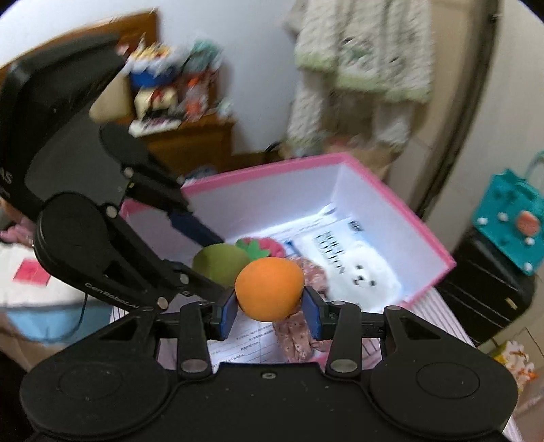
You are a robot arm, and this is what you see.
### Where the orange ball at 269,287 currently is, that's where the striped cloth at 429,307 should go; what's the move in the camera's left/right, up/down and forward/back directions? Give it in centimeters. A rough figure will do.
Left: 23 cm, up: 7 cm, back: 16 cm

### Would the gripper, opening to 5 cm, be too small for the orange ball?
No

